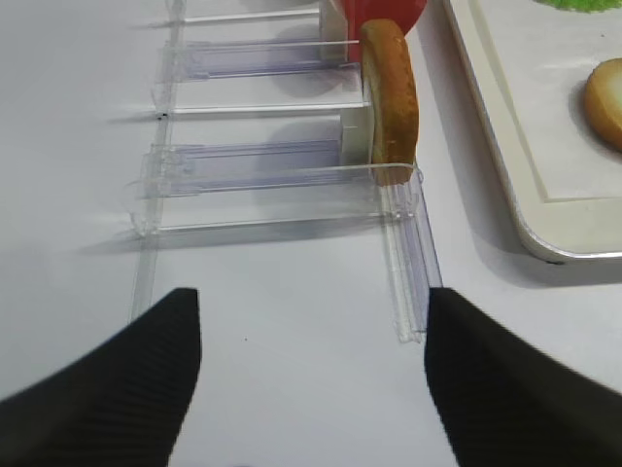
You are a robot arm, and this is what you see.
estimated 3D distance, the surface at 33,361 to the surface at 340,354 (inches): 7
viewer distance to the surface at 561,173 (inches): 13
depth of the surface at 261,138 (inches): 14
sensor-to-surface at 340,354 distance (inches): 11
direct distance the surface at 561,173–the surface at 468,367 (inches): 11
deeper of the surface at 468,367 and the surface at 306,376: surface at 306,376
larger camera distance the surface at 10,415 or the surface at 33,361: surface at 33,361
